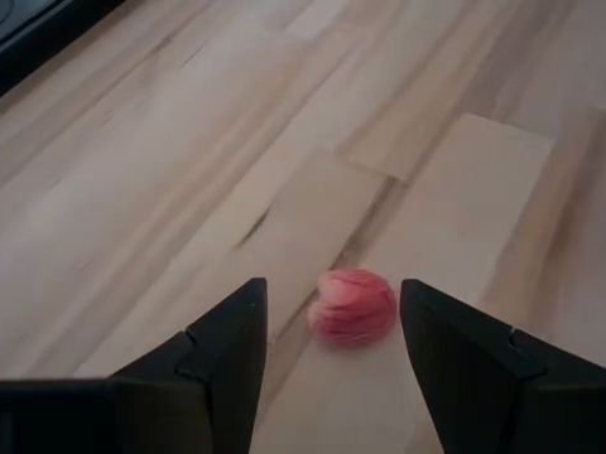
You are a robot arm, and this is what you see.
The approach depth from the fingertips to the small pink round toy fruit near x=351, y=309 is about 2 centimeters.
